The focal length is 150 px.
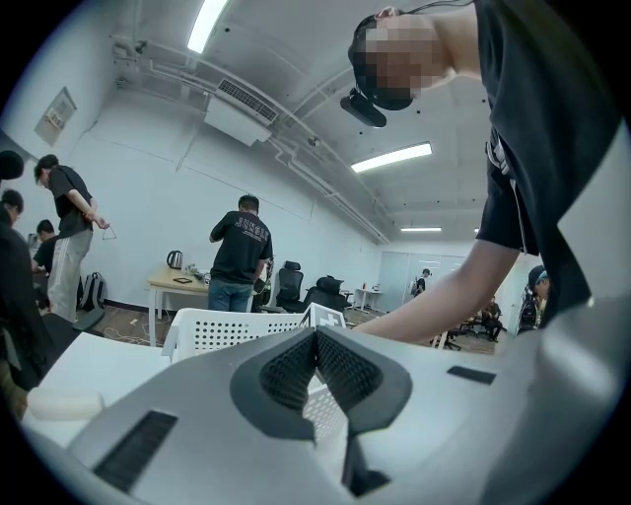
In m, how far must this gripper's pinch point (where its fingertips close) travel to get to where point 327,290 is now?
1.416

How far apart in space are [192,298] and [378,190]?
5438 millimetres

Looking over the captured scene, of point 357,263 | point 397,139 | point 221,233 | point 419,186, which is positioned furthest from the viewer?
point 357,263

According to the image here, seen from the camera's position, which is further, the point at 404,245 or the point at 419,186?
the point at 404,245

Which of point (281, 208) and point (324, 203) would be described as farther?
point (324, 203)

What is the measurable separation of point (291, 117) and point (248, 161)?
42.65 inches

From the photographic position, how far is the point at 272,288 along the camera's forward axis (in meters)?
2.891

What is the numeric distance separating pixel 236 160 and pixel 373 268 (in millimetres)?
5876

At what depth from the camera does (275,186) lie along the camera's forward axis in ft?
9.150

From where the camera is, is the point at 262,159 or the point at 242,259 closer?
the point at 242,259

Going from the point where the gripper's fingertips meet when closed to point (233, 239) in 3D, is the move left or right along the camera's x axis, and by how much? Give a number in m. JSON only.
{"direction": "left", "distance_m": 0.685}

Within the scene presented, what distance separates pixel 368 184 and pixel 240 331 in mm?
4857

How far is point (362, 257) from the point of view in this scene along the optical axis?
5.368 m

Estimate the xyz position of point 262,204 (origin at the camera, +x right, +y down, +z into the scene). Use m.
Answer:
(-1.002, -0.926, 2.638)

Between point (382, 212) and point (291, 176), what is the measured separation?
12.607 ft

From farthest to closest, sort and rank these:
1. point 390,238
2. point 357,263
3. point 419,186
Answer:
point 390,238
point 357,263
point 419,186

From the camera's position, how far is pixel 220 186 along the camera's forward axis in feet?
6.824

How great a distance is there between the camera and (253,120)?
1.609 meters

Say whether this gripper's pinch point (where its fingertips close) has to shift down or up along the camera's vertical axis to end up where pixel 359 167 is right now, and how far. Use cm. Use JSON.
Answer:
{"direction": "up", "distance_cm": 152.3}

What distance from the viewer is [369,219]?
16.547 ft

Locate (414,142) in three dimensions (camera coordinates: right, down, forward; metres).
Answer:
(1.955, -2.208, 2.215)

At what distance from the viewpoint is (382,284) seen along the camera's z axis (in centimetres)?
574.4

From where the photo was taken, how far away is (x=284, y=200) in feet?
9.733

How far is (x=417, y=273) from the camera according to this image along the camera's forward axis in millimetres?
4953

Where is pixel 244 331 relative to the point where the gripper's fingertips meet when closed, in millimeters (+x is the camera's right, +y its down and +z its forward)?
(-194, 149, 227)

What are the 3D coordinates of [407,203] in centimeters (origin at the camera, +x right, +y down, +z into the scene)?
(327.3, -178.8, 466.9)

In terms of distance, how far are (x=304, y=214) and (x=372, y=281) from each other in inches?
164.85
